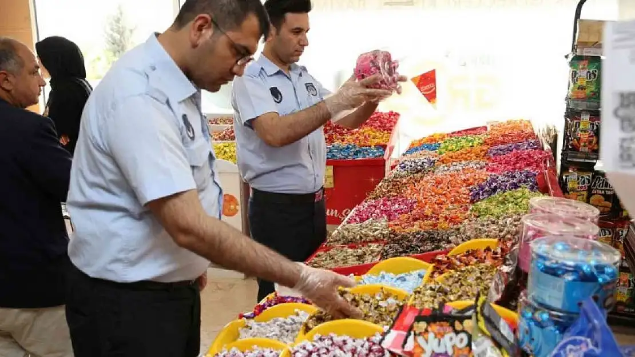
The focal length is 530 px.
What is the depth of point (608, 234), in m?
3.314
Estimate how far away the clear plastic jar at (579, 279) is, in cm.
95.8
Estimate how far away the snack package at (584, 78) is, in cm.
302.1
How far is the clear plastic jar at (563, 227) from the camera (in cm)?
135.6
